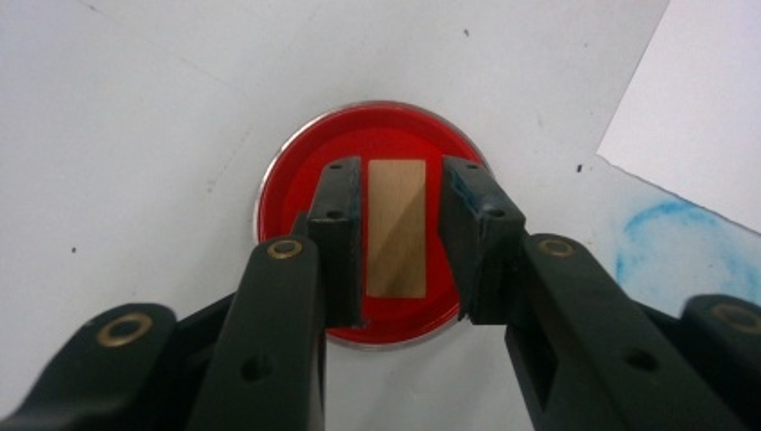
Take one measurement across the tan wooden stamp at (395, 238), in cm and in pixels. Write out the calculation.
Physical span ≈ 3.5 cm
Edges: (395, 160), (395, 297)
Span in pixels = 297 - 160 = 137 px
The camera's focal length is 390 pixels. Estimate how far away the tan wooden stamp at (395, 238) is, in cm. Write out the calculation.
Distance from the camera = focal length · physical span / span in pixels = 390 · 3.5 / 137 = 10.0 cm
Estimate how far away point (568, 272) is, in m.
0.067
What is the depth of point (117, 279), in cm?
14.0
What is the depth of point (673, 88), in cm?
13.7
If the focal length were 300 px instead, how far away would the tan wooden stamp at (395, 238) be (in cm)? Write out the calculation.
Distance from the camera = focal length · physical span / span in pixels = 300 · 3.5 / 137 = 7.7 cm
